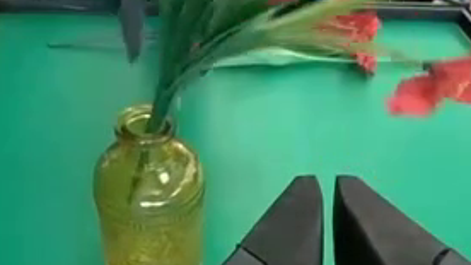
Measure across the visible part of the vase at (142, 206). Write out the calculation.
Real span ≈ 5.7 cm
Endpoints: (98, 206), (202, 206)
Span in pixels = 202 - 98 = 104 px
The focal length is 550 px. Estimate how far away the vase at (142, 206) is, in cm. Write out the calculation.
Distance from the camera = focal length · real span / span in pixels = 550 · 5.7 / 104 = 30.1 cm
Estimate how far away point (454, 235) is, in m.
0.424
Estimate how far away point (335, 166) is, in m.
0.477
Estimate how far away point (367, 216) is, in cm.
8.5
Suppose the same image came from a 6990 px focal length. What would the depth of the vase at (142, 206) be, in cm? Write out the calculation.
Distance from the camera = focal length · real span / span in pixels = 6990 · 5.7 / 104 = 383.1 cm
